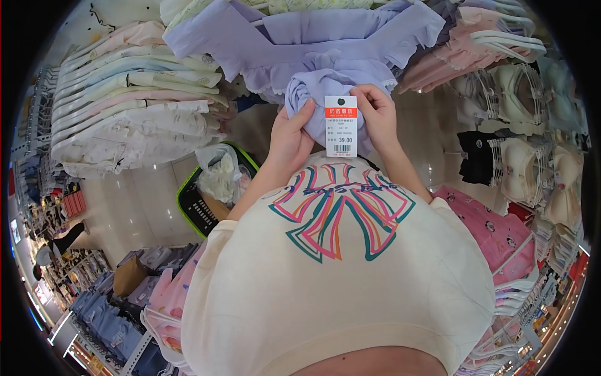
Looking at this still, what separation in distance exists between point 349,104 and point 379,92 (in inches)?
2.09

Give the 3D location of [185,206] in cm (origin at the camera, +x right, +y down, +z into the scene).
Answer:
(-67.4, 6.6, 95.6)

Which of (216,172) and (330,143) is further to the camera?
(216,172)

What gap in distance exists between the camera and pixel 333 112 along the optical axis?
249 mm

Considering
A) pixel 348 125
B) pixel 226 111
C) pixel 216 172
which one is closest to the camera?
pixel 348 125

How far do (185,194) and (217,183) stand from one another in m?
0.300

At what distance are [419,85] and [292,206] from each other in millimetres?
843

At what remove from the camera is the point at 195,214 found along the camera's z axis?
101.0cm

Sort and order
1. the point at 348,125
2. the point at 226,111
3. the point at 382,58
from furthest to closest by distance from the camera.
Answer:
the point at 226,111 > the point at 382,58 > the point at 348,125

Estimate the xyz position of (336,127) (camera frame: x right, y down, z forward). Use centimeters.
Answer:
(4.8, -9.6, 25.8)

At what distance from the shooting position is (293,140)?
25.3 centimetres

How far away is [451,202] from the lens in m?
0.704

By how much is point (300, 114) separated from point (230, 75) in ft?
0.541

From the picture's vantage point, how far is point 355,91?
0.797 feet

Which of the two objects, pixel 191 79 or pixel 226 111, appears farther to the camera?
pixel 226 111

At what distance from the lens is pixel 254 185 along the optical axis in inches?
11.60

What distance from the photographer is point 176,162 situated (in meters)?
1.576

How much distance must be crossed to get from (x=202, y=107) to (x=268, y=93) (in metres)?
0.151

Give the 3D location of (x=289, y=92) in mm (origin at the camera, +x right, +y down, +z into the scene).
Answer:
(-19, -144, 242)

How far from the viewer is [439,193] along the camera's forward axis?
2.542 ft

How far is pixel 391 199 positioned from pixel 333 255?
0.096 metres

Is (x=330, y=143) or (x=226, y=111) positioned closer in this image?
(x=330, y=143)

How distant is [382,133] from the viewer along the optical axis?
26.5 centimetres
